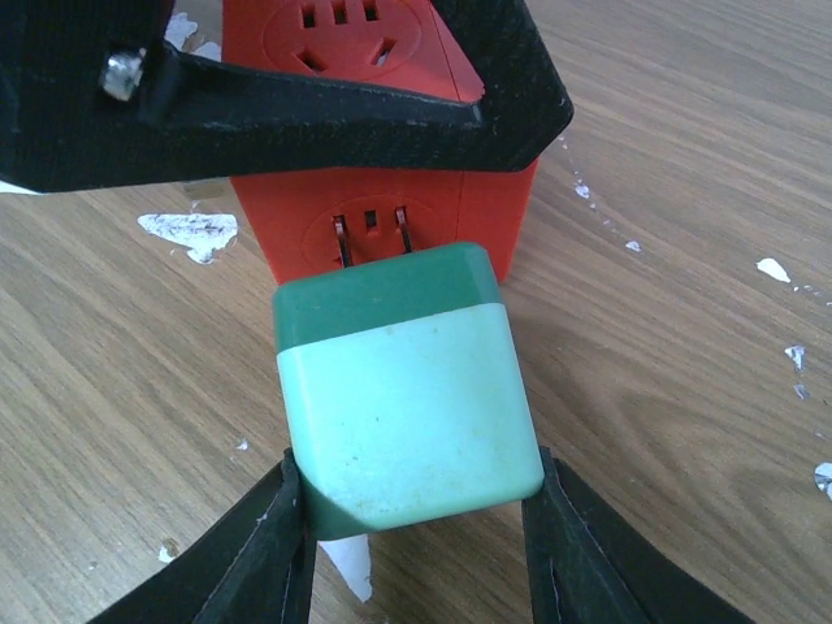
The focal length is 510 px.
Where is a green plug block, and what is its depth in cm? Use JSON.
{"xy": [411, 429], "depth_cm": 8.1}
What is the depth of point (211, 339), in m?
0.14
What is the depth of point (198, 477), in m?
0.12
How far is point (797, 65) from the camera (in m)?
0.18
